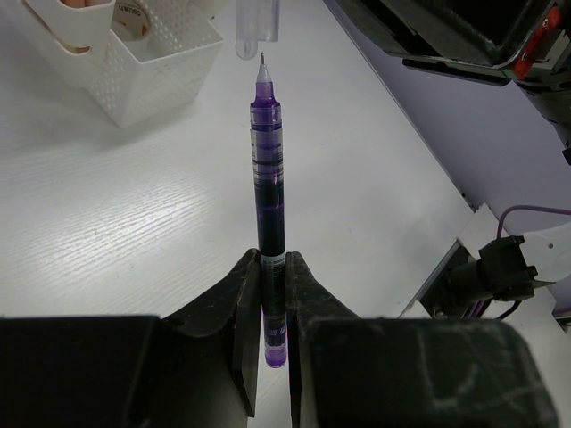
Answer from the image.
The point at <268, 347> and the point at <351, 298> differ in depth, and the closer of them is the point at <268, 347>.
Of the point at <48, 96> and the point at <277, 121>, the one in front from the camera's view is the point at <277, 121>.
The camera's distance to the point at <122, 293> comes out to 31.8 cm.
